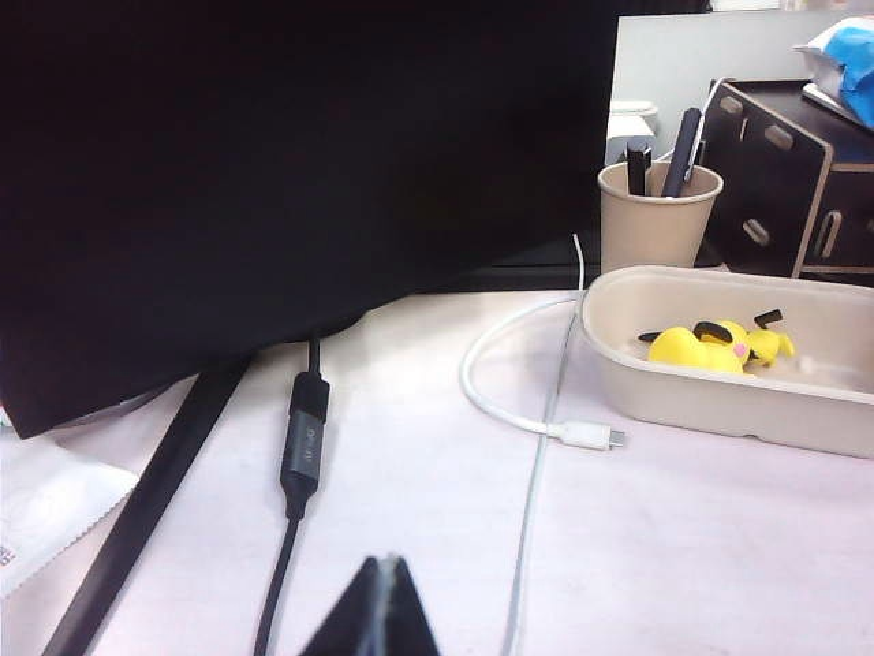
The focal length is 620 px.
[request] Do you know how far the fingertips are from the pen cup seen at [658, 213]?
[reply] 32.6 centimetres
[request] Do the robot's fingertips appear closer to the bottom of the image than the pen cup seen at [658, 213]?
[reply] yes
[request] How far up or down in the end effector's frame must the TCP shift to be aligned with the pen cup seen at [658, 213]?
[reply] 4.0 centimetres down
